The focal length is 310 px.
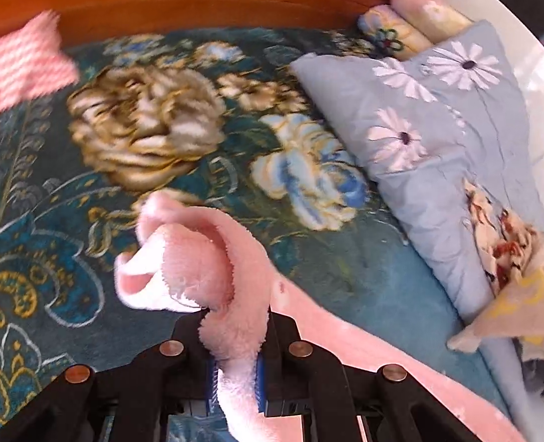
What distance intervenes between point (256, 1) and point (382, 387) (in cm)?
69.8

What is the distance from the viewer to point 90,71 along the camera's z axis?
341mm

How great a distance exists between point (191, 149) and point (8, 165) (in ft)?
0.725

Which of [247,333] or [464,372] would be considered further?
[464,372]

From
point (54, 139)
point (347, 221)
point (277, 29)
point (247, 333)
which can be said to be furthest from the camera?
point (277, 29)

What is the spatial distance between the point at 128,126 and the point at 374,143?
35.3 cm

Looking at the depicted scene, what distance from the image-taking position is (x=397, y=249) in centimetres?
44.0

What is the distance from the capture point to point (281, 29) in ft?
2.070

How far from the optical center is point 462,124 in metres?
0.628

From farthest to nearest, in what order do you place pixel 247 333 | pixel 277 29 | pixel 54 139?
pixel 277 29
pixel 54 139
pixel 247 333

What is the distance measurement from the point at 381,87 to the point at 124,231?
0.546m

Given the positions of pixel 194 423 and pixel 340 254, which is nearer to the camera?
pixel 194 423

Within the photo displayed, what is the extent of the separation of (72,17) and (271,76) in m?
0.360

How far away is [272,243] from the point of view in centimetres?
35.2

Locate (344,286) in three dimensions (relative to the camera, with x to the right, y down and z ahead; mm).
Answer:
(90, 80, 366)

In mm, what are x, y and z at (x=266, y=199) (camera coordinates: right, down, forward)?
(-7, -26, 378)

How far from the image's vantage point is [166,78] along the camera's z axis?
1.308 ft

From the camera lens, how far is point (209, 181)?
13.86 inches

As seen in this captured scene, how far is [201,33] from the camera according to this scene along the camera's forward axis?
1.630 ft

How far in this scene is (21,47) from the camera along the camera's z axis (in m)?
0.243

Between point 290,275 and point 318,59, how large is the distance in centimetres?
37.0

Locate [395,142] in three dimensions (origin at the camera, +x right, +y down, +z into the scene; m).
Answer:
(0.197, -0.120, 0.446)

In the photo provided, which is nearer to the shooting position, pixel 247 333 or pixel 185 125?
pixel 247 333
